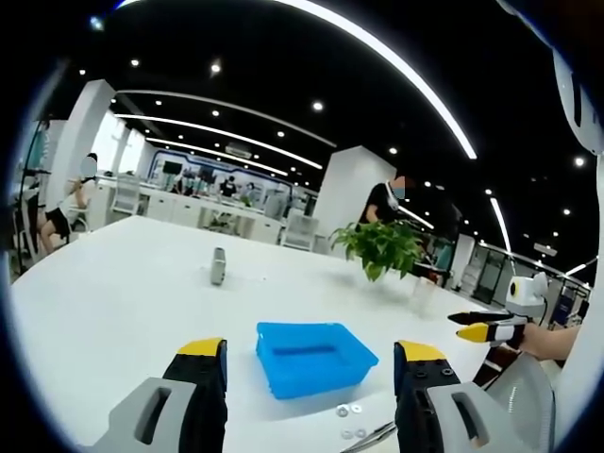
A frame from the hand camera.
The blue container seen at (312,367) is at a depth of 11.1 in.
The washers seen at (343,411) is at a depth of 7.9 in.
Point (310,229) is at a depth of 125.9 in.
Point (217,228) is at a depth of 162.0 in.
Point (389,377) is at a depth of 11.5 in.
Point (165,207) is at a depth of 78.9 in.
